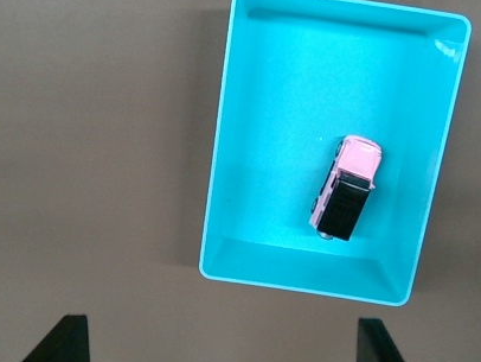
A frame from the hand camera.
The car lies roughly 39.6 centimetres from the fingertips.
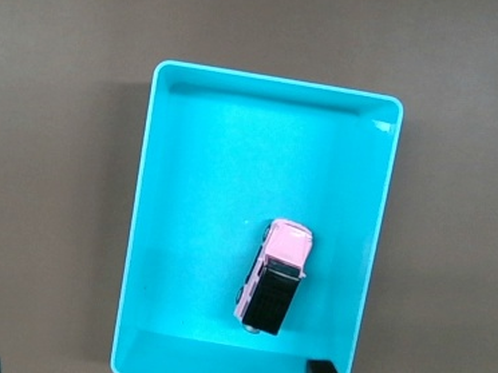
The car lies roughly 41.2 centimetres from the fingertips.
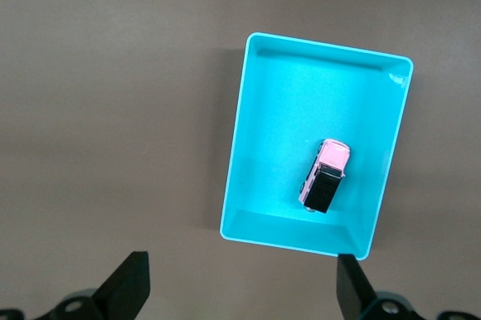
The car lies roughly 39.0 centimetres from the fingertips.
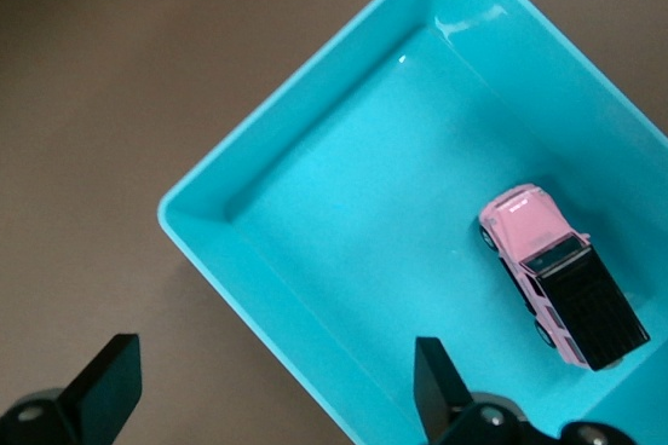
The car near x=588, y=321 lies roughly 23.2 centimetres from the fingertips.
